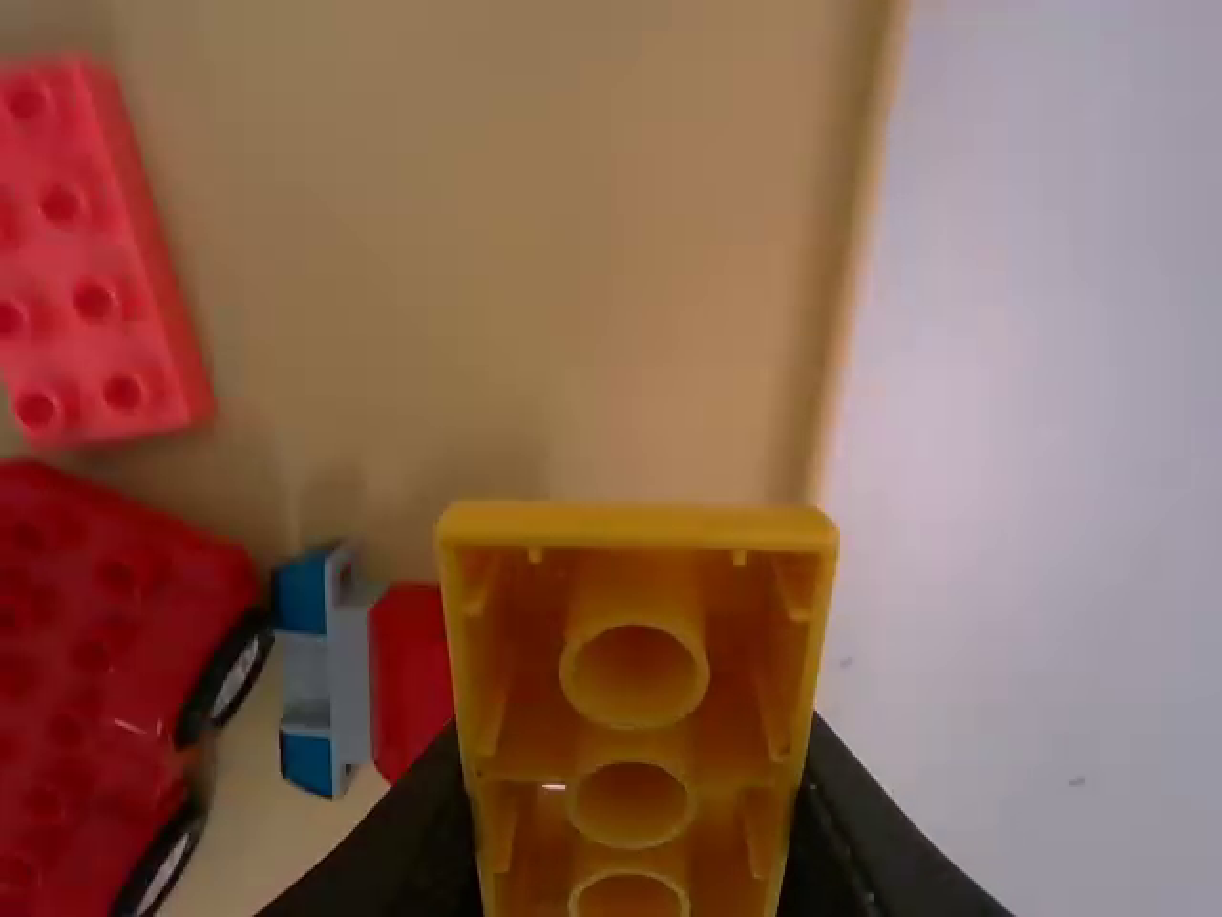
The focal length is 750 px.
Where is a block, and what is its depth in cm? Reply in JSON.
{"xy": [634, 644], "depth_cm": 7.8}
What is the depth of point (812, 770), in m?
0.07
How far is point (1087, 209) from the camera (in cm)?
14.9
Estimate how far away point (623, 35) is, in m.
0.14
